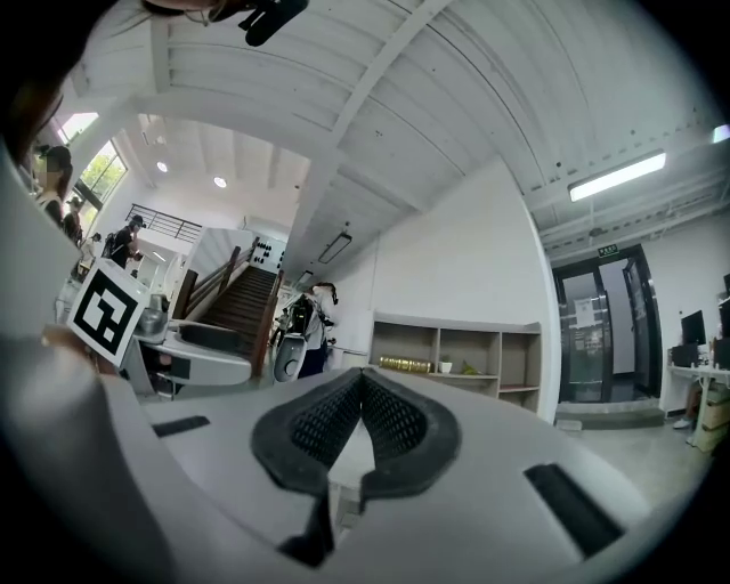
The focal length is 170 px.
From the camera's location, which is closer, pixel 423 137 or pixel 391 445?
pixel 391 445

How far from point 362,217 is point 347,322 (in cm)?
171.3

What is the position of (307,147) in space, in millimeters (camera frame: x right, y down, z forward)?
(-524, -1254, 1253)

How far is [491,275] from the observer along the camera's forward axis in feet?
3.462

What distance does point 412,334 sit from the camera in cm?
87.2

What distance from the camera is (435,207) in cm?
177.8

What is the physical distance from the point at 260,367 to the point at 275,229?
3574 mm

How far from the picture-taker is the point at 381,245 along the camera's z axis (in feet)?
8.635

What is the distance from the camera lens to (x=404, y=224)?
2236mm

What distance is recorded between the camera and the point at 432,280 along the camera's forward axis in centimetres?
153.7

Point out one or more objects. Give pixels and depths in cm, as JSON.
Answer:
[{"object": "book", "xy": [400, 364], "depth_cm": 68.9}]

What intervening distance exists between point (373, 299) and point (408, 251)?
80.8 centimetres

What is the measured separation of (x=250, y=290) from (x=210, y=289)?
139.9 centimetres

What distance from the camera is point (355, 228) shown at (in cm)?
275.8

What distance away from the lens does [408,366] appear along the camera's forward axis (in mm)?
680

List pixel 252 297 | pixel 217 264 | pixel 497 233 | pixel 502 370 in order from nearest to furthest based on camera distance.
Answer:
pixel 502 370, pixel 497 233, pixel 217 264, pixel 252 297

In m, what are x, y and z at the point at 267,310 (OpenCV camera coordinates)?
(-1.620, 0.393, 2.598)

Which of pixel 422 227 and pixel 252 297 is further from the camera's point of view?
pixel 252 297
